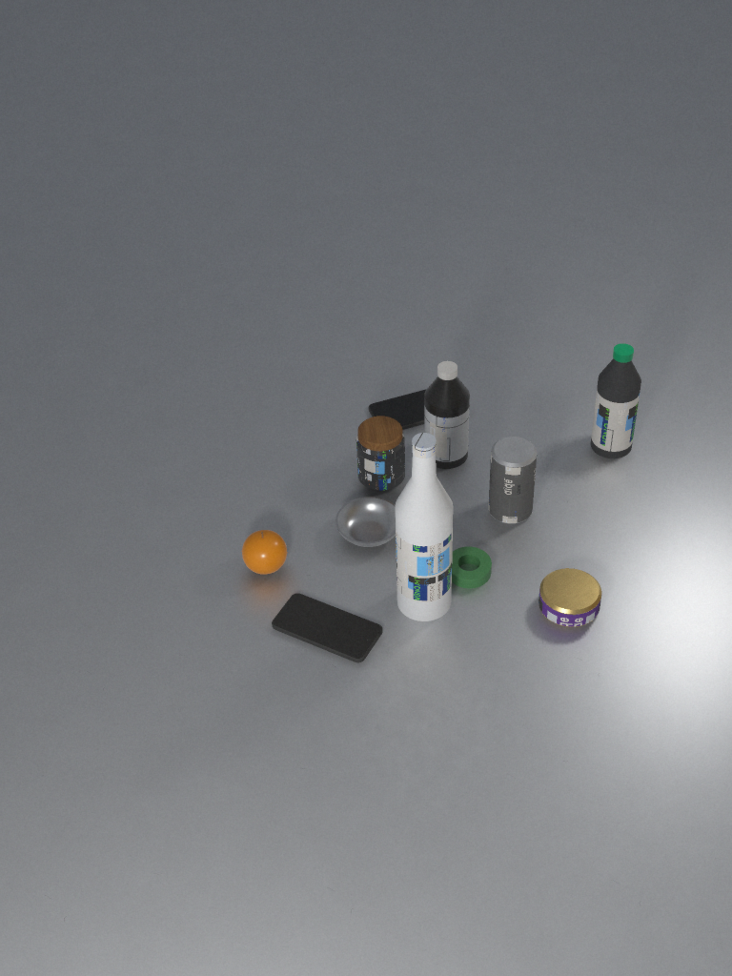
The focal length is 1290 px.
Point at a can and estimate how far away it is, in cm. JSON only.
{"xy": [512, 479], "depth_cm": 185.1}
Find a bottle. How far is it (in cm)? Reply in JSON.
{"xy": [616, 405], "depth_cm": 194.2}
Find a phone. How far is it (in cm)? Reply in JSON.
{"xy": [327, 627], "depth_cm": 177.2}
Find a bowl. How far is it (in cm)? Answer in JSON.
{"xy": [367, 521], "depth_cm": 192.5}
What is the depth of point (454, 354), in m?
2.222
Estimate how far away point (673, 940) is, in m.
1.436
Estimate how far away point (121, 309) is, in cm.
235.0
